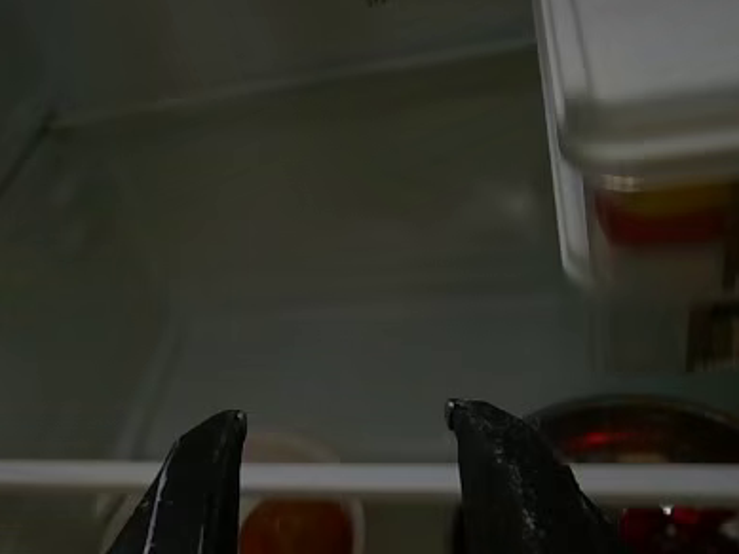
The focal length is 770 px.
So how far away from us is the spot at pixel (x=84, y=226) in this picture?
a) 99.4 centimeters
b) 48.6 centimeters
b
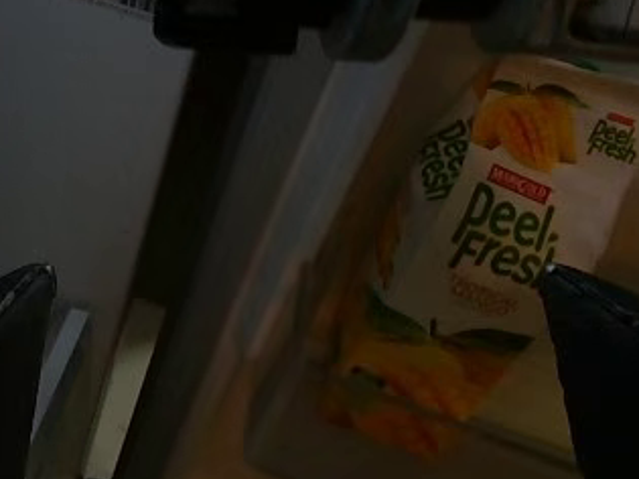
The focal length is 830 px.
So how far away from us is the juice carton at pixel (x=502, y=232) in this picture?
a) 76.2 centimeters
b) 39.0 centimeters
b
